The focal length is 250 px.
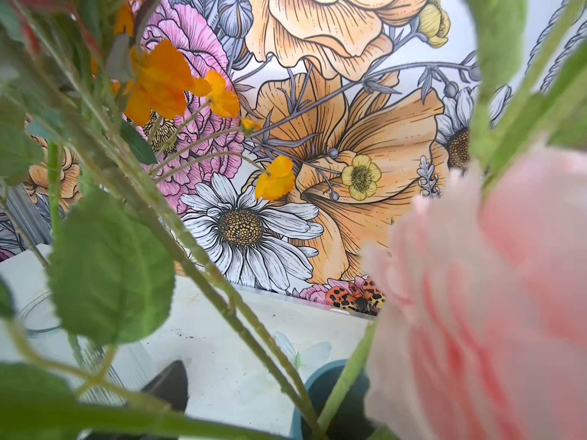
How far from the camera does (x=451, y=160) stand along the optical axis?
0.33 m

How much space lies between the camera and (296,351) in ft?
1.32

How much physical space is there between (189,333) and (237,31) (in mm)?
454

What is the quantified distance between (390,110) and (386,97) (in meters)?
0.02

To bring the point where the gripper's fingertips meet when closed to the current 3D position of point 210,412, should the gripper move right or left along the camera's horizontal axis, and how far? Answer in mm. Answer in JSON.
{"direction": "left", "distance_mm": 118}

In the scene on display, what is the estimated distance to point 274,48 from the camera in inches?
13.79

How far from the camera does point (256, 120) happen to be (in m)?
0.40

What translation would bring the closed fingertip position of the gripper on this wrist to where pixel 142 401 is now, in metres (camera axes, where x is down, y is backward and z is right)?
(-0.001, 0.013, -0.052)

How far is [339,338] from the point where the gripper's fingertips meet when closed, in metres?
0.36

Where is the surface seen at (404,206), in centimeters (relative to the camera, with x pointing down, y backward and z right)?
(-1.8, -37.5, 17.3)

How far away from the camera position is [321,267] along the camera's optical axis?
0.48 m

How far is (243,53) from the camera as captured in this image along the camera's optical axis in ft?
1.21

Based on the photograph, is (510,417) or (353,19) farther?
(353,19)

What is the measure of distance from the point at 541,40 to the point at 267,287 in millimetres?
541

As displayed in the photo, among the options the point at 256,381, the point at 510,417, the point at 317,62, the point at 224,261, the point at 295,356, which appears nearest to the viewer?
the point at 510,417

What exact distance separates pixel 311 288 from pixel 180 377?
416 millimetres

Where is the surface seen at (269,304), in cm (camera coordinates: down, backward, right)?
(16.1, -49.5, -4.7)

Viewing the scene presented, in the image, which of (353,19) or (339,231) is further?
(339,231)

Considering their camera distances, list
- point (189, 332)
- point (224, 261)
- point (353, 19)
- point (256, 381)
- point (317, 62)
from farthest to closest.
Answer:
point (224, 261) → point (189, 332) → point (256, 381) → point (317, 62) → point (353, 19)

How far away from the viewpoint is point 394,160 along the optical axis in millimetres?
352

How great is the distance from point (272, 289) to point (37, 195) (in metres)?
0.66

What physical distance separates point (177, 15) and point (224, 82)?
5.19 inches

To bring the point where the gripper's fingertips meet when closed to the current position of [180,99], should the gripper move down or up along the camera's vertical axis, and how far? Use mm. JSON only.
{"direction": "up", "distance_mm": 146}

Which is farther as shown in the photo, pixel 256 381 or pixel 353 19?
pixel 256 381

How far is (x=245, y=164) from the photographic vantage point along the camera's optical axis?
0.44 meters

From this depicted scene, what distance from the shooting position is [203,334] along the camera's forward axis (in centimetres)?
44.0

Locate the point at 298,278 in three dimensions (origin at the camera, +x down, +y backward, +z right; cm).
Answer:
(11.7, -51.0, 1.2)
